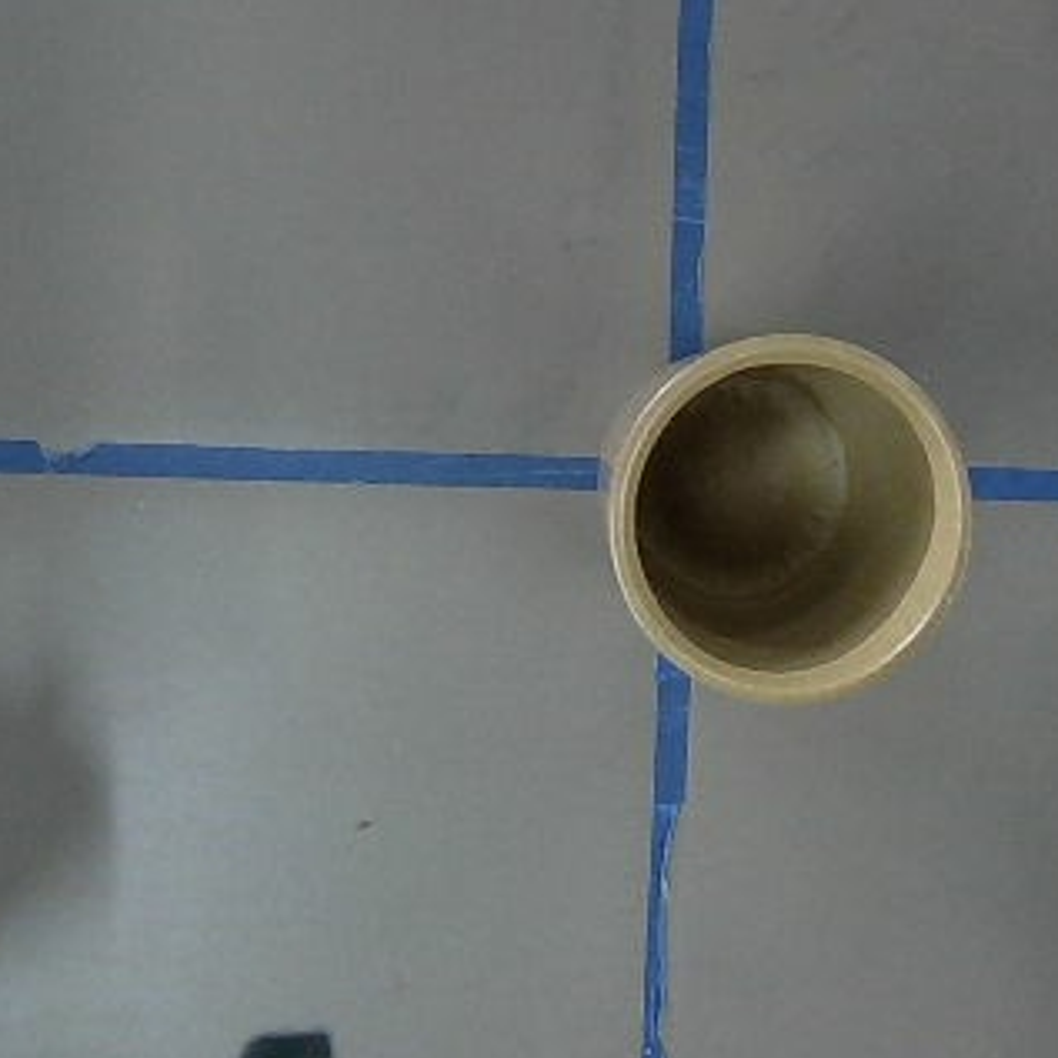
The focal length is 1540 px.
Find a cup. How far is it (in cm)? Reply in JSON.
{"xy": [785, 478], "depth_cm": 45.9}
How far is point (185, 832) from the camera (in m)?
0.47
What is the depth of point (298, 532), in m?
0.46
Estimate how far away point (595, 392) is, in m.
0.46
